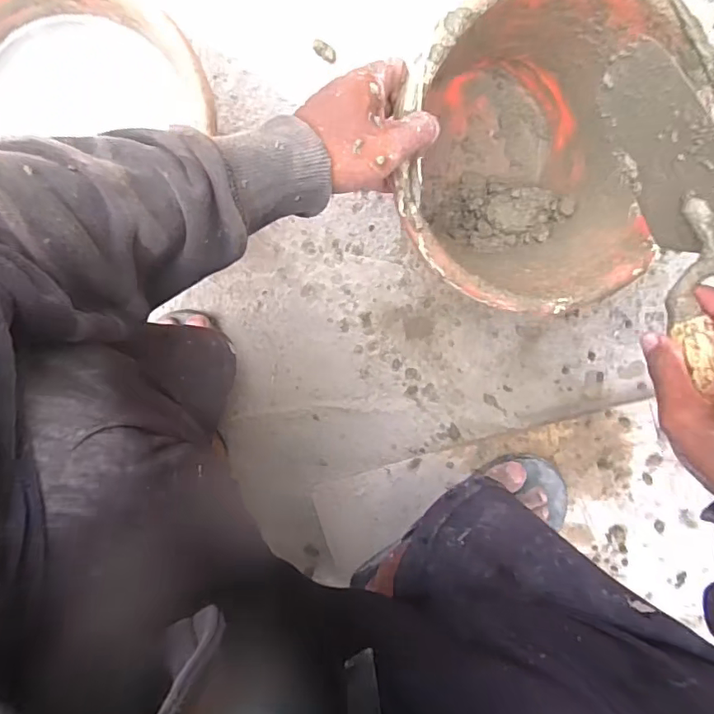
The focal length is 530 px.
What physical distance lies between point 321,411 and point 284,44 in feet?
1.24

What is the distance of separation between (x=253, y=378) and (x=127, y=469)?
1.270 feet

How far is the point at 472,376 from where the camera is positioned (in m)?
0.58

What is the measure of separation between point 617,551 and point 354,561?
0.922 ft

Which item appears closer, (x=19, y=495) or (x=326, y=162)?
(x=19, y=495)

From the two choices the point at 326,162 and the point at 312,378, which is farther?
the point at 312,378

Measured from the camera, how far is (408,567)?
1.516 ft

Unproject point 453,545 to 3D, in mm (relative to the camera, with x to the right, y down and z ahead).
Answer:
(75, 148, 432)

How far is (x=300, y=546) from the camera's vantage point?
623 mm

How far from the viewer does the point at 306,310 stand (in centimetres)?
56.2

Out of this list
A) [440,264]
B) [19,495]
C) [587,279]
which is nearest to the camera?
[19,495]

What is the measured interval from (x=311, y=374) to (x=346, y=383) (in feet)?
0.13

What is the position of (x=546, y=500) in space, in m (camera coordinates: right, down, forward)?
(0.193, 0.146, 0.563)

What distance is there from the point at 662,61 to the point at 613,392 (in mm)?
344

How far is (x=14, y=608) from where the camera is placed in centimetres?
16.1

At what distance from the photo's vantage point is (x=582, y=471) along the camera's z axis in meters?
0.58

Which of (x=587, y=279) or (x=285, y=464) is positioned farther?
(x=285, y=464)

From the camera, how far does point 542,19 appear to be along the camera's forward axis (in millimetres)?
407

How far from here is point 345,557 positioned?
59.9cm

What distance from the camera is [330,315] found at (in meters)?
0.56

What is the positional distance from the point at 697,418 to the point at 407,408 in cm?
30.9

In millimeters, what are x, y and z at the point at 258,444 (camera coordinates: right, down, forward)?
(-112, 98, 597)

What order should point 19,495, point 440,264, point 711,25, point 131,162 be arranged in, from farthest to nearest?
1. point 711,25
2. point 440,264
3. point 131,162
4. point 19,495
